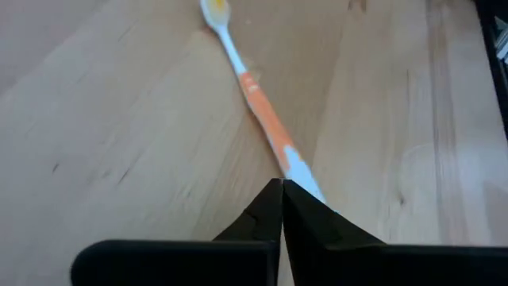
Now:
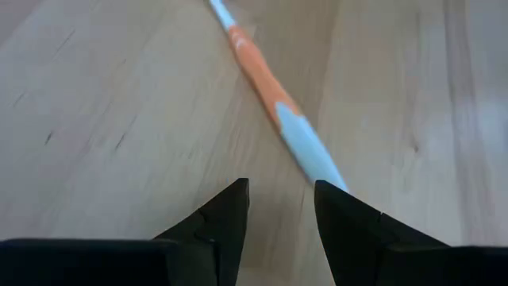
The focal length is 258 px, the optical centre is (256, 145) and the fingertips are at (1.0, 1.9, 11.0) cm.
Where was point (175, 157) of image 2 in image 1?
[174, 195]
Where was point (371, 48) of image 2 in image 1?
[364, 99]
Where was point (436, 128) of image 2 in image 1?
[421, 180]
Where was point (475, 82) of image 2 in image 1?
[457, 134]
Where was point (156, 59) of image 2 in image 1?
[168, 96]
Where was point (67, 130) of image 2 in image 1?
[72, 162]
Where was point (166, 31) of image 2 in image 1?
[180, 70]
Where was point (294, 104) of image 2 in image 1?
[297, 149]
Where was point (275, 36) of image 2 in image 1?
[278, 83]
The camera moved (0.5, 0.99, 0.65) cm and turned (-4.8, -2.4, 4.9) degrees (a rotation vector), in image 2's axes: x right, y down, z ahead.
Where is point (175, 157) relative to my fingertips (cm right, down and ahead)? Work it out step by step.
In image 1: (174, 195)
Lens distortion: small
Corrected for the turn = (174, 195) rotated by (4.8, 2.4, -4.9) degrees = (190, 179)
Shift in y = 179 - 157 = 22 px
Pixels from centre = 179 - 145 = 34 px
Depth = (focal length × move down - pixels from centre × move ahead) / shift = (258 × 0.99 - 34 × 0.65) / 22 = (255.42 - 22.1) / 22 = 233.32 / 22 = 10.6 cm
Right of the camera = (x - centre x) × depth / focal length = (175 - 256) × 10.6 / 258 = -3.3 cm
Down from the camera = (y - centre y) × depth / focal length = (157 - 145) × 10.6 / 258 = 0.5 cm
From the fingertips = (right, down, depth) - fingertips = (-3.3, 0.5, 10.6) - (1.0, 1.9, 11.0) = (-4.3, -1.4, -0.4) cm
Between the fingers? maybe
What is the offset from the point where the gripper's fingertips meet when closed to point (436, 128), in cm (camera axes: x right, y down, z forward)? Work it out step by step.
In image 1: (421, 180)
Lens distortion: small
Corrected for the turn = (421, 180) rotated by (4.8, 2.4, -4.9) degrees = (437, 144)
Shift in y = 144 - 128 = 16 px
Pixels from centre = 144 - 145 = -1 px
Depth = (focal length × move down - pixels from centre × move ahead) / shift = (258 × 0.99 - (-1) × 0.65) / 16 = (255.42 - (-0.65)) / 16 = 256.07 / 16 = 16.0 cm
Right of the camera = (x - centre x) × depth / focal length = (436 - 256) × 16.0 / 258 = 11.2 cm
Down from the camera = (y - centre y) × depth / focal length = (128 - 145) × 16.0 / 258 = -1.1 cm
From the fingertips = (right, down, depth) - fingertips = (11.2, -1.1, 16.0) - (1.0, 1.9, 11.0) = (10.2, -3.0, 5.0) cm
Between the fingers? no
